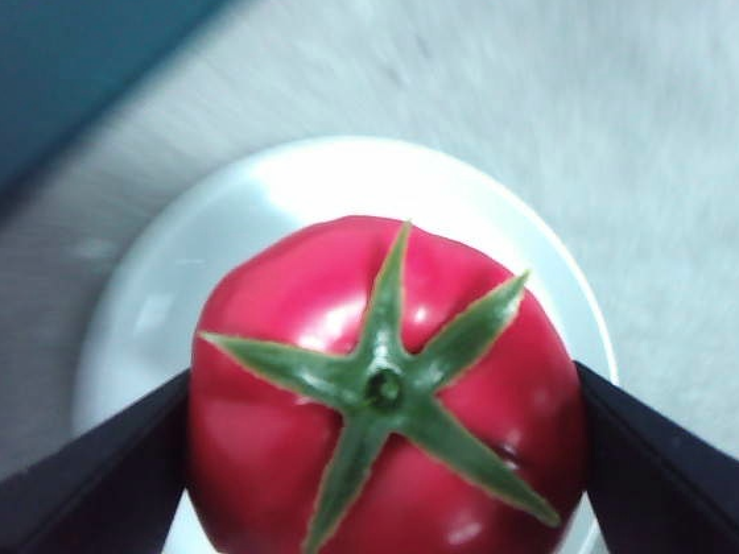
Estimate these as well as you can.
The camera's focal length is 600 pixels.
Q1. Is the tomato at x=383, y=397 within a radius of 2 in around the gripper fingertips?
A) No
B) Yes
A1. B

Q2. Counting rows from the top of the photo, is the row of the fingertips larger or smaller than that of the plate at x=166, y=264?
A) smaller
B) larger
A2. B

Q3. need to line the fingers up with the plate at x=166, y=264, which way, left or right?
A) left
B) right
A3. A

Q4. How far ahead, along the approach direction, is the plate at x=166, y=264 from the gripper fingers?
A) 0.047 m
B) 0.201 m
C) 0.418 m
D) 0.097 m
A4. D

